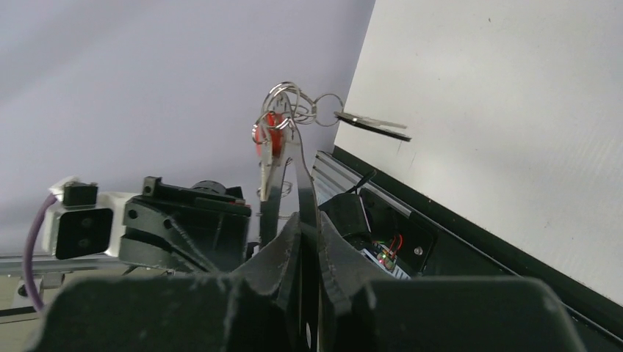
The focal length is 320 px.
Quick one: depth of pixel <393, 177> (centimetres)? Leave out the unit.

58.3

Estimate the real-world distance between pixel <88, 331> and pixel <169, 124>. Measure in centimetres. Leave out the unit.

67.3

How far off is pixel <380, 96> from whoever took this picture (centimetres)? Leave out the unit.

63.3

Give me the direct distance from pixel <365, 118> to pixel <380, 96>. Measure in centimetres. Leave out the unit.

5.2

closer one? pixel <88, 331> / pixel <472, 229>

pixel <88, 331>

